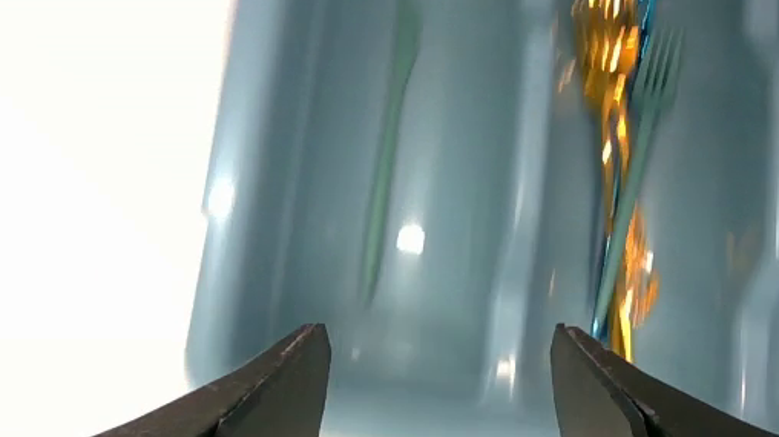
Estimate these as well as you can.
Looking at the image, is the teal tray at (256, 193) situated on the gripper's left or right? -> left
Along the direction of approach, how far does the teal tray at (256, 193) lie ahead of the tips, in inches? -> 4.1
